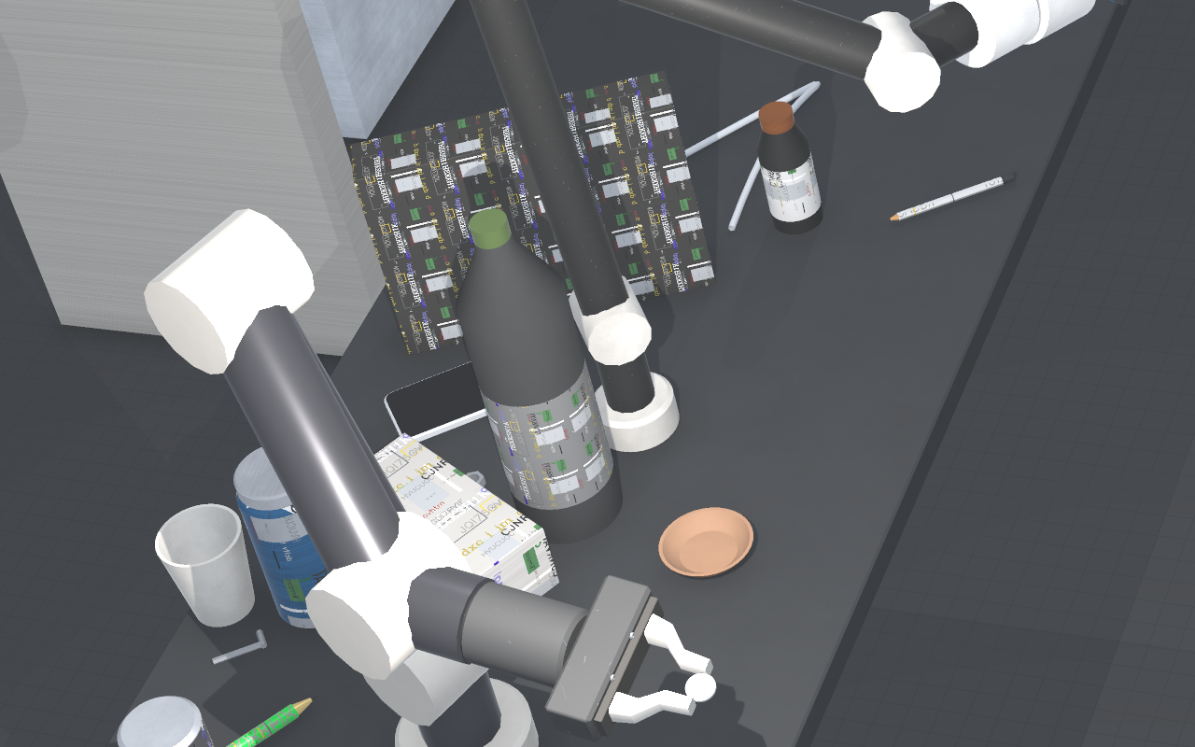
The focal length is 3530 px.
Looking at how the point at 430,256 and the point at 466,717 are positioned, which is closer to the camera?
the point at 466,717

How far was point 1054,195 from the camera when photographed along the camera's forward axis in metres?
4.250

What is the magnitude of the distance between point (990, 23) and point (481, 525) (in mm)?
573

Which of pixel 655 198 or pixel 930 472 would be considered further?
pixel 930 472

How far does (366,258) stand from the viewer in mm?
4182

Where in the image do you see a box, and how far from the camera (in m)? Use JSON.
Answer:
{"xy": [491, 170], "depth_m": 2.995}

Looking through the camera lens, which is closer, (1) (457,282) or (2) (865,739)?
(1) (457,282)

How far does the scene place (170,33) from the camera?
4.011m

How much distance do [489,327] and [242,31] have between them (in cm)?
130.5

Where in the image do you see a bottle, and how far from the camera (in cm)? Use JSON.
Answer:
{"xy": [788, 171], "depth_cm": 308.4}

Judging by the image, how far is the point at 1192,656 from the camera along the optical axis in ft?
11.993

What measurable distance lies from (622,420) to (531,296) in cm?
23.3

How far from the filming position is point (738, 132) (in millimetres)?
3258

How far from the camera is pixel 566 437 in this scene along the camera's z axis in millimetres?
2824

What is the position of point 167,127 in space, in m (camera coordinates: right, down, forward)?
(-0.502, -0.288, 4.123)

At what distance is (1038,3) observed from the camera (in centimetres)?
271.2

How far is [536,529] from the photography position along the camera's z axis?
9.260 feet

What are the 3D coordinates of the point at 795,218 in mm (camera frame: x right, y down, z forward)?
(175, -137, 3119)

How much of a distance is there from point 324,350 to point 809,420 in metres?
1.446
